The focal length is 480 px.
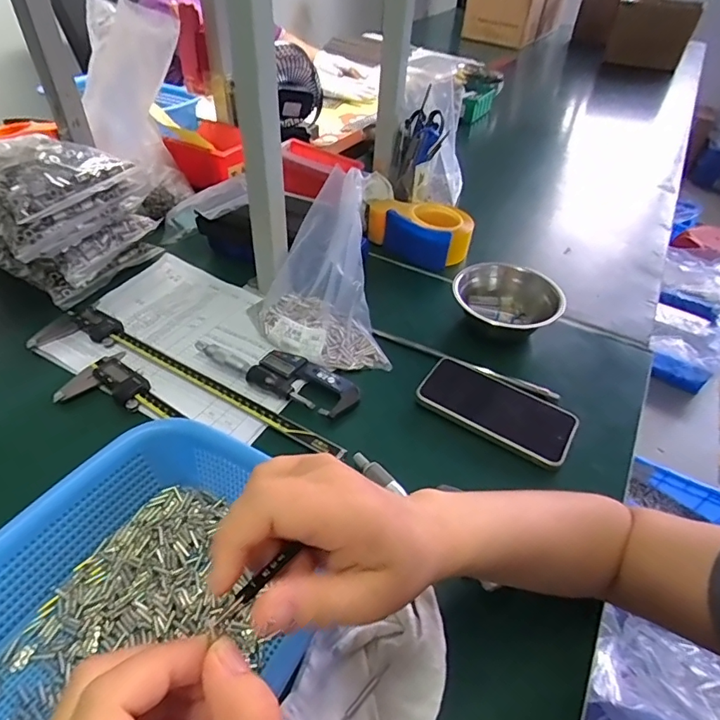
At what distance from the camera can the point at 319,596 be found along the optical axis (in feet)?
0.616

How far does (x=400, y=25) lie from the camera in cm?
61.0

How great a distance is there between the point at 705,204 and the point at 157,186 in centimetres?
256.8

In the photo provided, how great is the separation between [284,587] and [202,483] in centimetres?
25.9

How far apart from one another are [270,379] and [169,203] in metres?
0.382

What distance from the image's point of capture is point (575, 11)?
1518mm

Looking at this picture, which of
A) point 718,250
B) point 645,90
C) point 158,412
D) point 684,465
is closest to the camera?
point 158,412

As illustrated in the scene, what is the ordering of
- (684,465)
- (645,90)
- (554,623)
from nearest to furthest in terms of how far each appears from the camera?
(554,623), (645,90), (684,465)

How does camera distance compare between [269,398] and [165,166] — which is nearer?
[269,398]

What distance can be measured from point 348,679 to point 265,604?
7.68 inches

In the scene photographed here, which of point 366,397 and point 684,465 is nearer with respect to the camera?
point 366,397

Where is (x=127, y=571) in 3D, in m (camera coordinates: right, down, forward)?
(-0.176, 0.160, 0.366)

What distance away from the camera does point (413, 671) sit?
0.327 meters

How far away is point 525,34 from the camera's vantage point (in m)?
1.530

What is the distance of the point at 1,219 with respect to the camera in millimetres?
539

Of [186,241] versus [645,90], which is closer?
[186,241]

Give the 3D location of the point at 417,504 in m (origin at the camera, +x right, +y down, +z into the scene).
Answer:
(0.030, 0.075, 0.253)

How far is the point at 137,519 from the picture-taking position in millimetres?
394

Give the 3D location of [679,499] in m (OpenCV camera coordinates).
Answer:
(0.697, 0.304, 1.054)

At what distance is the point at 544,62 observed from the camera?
1729 millimetres

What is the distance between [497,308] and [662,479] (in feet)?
2.488

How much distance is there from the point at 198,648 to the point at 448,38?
2531 millimetres

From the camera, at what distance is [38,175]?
0.532 meters
